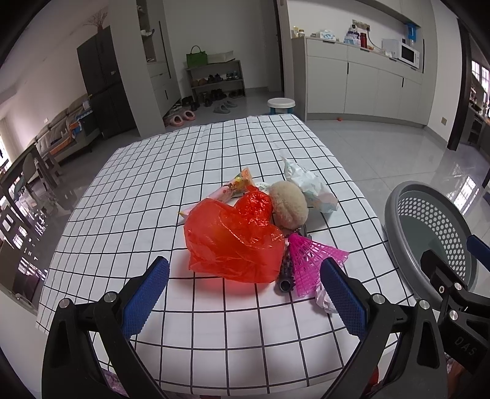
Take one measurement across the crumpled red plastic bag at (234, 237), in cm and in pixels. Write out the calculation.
Physical size ≈ 9.1 cm
Edges: (186, 245), (281, 231)
Apparent size = √((281 − 186)² + (245 − 231)²) = 96 px
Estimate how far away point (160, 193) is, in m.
0.358
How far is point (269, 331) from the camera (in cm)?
17.0
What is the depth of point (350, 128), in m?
1.486
